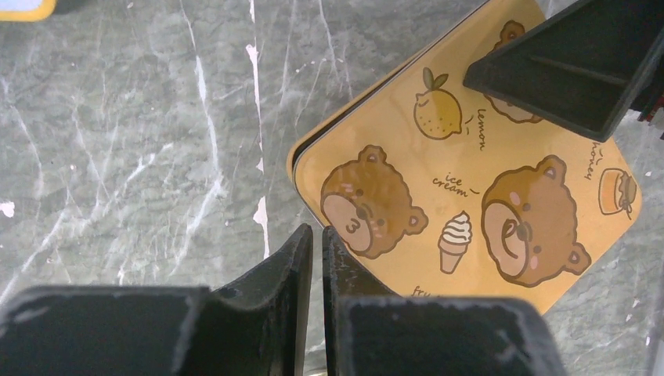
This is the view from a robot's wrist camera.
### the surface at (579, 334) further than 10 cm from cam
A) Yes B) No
A

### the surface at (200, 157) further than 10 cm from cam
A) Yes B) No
A

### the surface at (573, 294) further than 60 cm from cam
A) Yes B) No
B

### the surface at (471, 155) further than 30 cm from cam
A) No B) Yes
A

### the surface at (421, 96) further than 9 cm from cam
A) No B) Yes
B

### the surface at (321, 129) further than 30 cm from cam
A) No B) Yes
A

